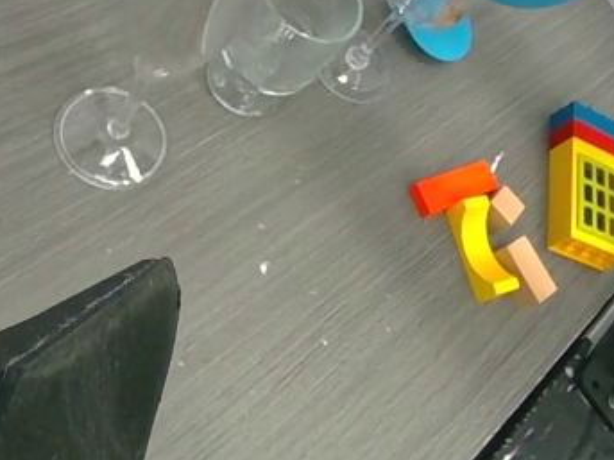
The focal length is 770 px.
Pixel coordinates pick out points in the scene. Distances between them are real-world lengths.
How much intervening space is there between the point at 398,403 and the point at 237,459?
116 millimetres

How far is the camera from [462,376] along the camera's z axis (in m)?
0.550

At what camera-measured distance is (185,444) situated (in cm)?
45.7

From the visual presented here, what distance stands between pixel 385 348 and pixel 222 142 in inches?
7.00

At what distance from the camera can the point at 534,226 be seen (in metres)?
0.625

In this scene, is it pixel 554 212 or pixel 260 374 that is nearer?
pixel 260 374

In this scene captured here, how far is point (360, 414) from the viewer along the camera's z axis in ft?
1.669

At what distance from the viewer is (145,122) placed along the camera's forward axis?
1.673 feet

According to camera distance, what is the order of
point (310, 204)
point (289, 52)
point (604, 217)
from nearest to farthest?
1. point (289, 52)
2. point (310, 204)
3. point (604, 217)

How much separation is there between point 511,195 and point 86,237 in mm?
313

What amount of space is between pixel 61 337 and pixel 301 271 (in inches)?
16.43

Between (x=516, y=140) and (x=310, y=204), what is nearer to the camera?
(x=310, y=204)

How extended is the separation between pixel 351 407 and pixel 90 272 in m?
0.182

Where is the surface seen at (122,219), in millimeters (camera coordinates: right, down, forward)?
(-109, -7, 484)

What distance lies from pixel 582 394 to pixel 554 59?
1.036 ft

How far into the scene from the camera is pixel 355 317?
0.529 metres

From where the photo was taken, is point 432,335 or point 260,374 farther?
point 432,335

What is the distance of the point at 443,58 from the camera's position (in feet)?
2.054

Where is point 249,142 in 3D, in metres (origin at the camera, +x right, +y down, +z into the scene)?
(-0.037, -0.061, 0.538)

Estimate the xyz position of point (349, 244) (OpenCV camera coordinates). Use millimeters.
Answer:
(32, 10, 546)

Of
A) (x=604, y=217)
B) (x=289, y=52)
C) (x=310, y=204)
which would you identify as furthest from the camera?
(x=604, y=217)

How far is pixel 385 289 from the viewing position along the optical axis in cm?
54.6

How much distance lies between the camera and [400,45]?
2.060 ft
